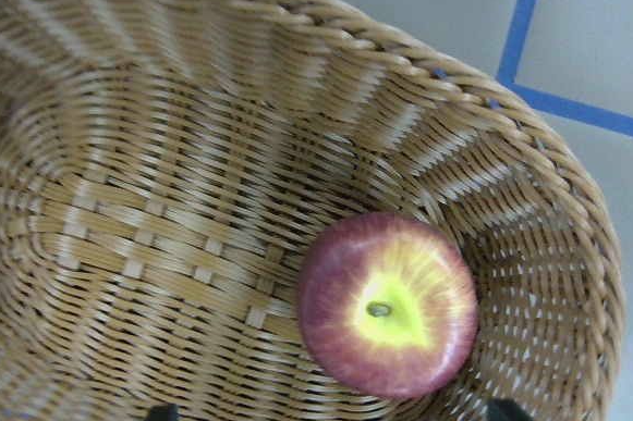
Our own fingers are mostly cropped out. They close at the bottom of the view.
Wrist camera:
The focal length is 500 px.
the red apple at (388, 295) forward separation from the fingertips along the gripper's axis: 39 millimetres
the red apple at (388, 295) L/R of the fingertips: Right
